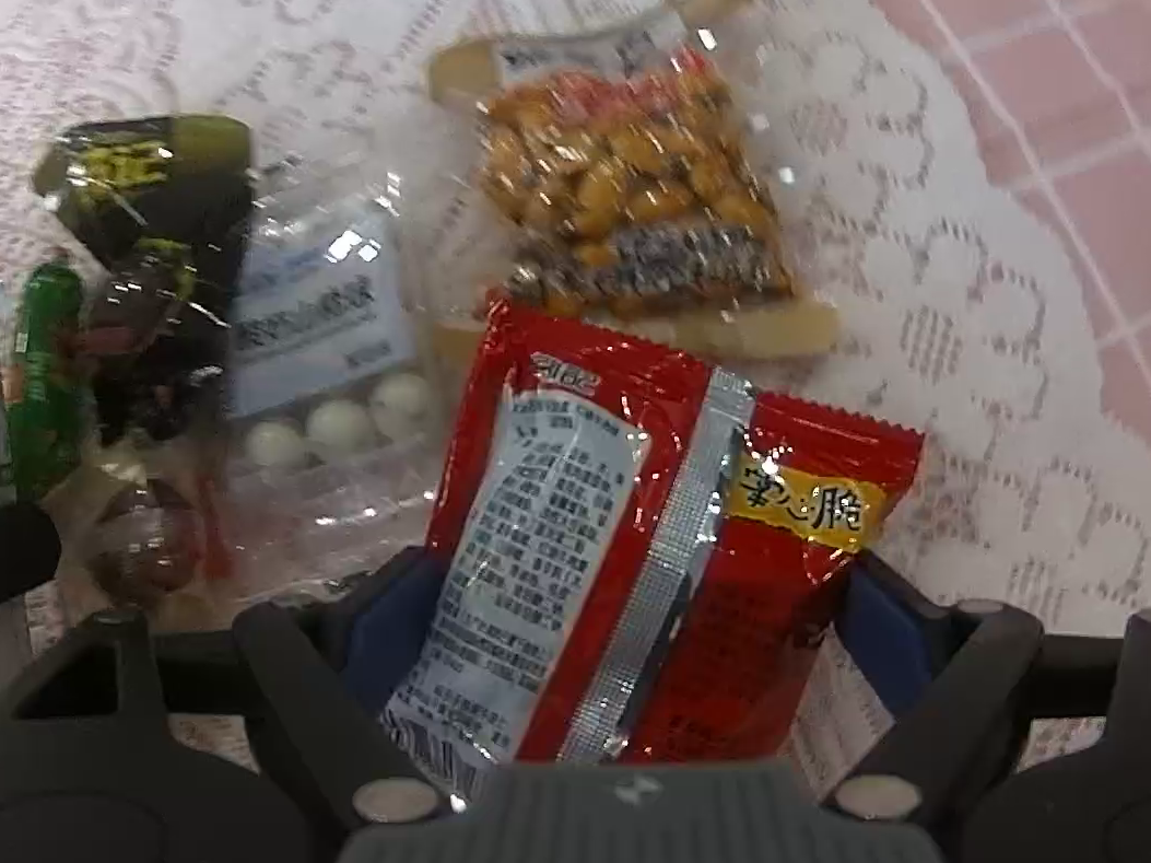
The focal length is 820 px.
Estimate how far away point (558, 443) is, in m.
0.13
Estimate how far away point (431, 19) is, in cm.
23.6
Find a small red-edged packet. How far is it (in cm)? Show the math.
Location: (648, 528)
Edge pixels: (430, 528), (815, 652)
Apparent size = √((815 − 430)² + (652 − 528)²) = 404 px
Real size ≈ 6.8 cm
Distance from the camera = focal length × real size / apparent size = 820 × 6.8 / 404 = 13.8 cm
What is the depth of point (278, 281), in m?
0.19
